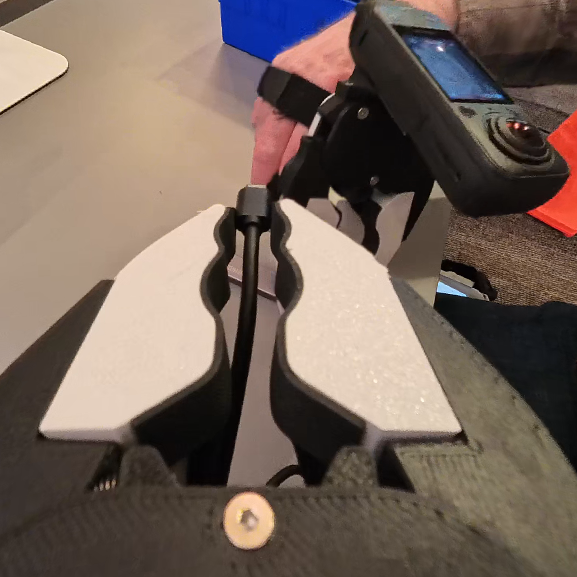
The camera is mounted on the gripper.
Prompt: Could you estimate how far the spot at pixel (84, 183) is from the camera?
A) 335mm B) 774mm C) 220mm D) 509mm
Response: A)

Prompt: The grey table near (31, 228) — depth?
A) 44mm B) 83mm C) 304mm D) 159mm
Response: C)

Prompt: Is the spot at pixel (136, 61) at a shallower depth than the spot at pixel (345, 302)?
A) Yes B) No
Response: B)

